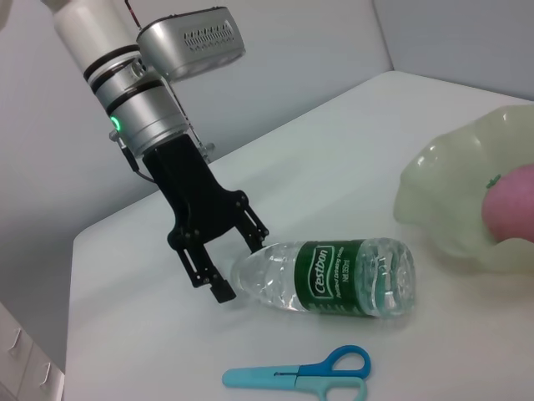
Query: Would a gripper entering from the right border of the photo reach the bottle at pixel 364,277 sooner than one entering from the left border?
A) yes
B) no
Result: A
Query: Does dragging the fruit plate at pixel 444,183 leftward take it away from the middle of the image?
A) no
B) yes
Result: A
